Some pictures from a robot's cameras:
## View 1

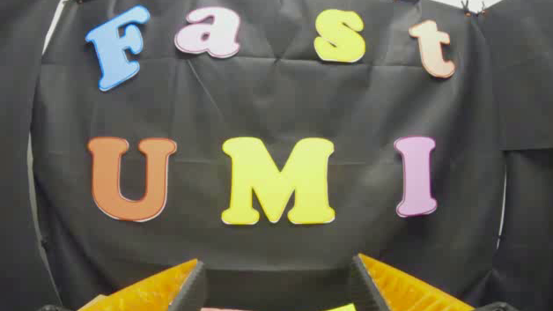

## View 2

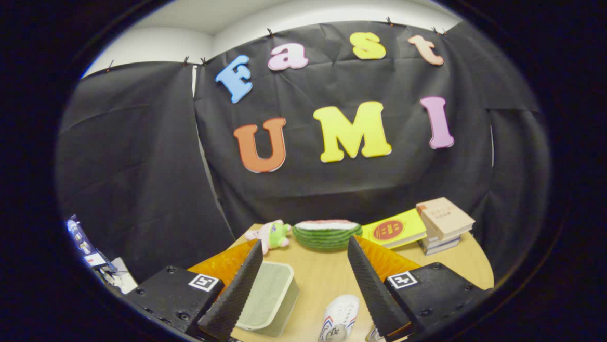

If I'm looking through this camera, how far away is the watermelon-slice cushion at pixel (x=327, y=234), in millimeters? 609
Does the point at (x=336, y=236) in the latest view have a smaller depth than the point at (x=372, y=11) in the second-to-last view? Yes
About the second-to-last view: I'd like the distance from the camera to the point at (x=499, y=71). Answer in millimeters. 938
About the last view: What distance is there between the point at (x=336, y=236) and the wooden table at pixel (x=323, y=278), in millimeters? 196
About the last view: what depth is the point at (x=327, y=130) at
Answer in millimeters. 851
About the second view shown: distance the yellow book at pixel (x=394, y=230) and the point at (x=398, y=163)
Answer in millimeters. 400
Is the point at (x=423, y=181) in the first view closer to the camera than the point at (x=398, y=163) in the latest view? No
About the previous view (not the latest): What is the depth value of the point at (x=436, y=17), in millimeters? 1008
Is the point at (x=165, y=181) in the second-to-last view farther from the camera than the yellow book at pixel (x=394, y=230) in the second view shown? Yes
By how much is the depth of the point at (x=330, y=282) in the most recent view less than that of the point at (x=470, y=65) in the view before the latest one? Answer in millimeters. 529
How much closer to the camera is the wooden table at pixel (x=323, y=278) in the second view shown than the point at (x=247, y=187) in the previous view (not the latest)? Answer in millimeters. 442
